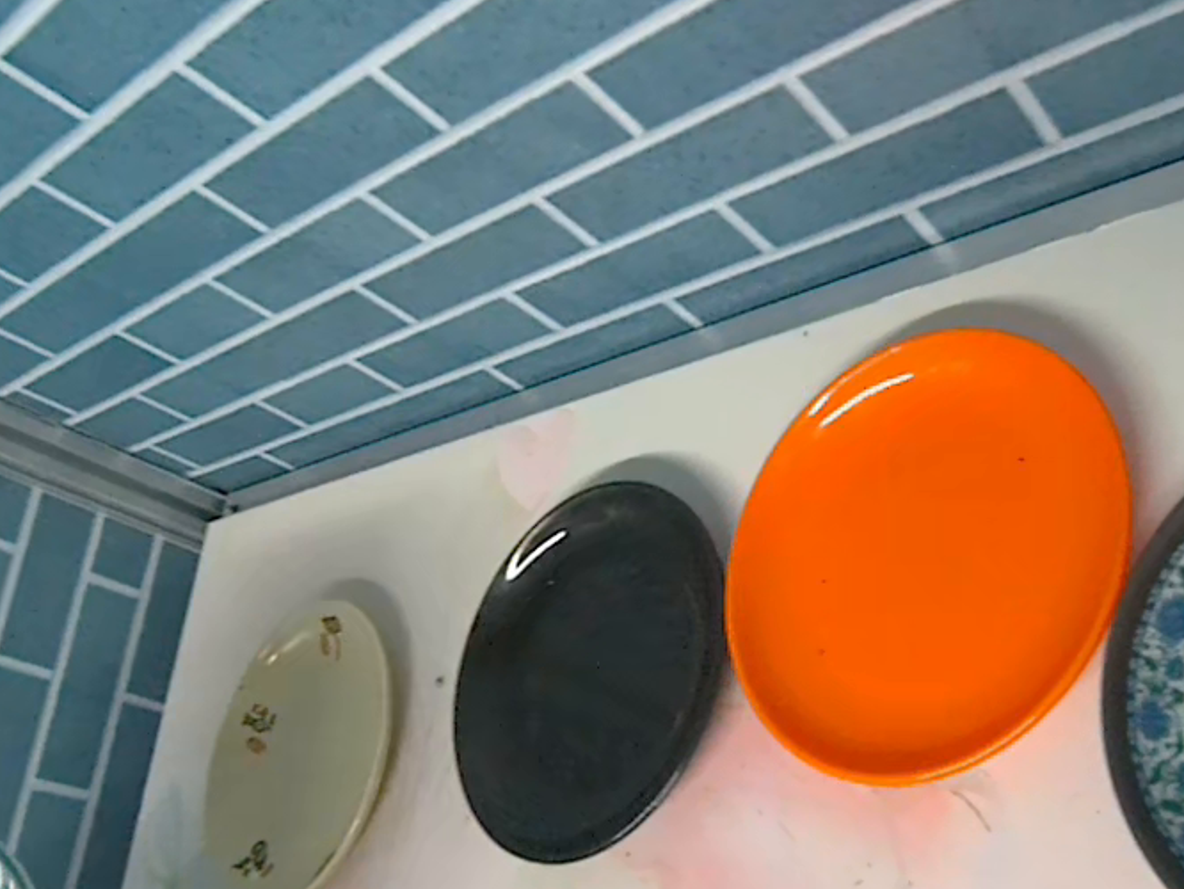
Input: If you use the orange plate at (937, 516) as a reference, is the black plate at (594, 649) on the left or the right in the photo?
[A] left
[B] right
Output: A
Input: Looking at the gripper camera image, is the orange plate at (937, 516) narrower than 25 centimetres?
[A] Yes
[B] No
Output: A
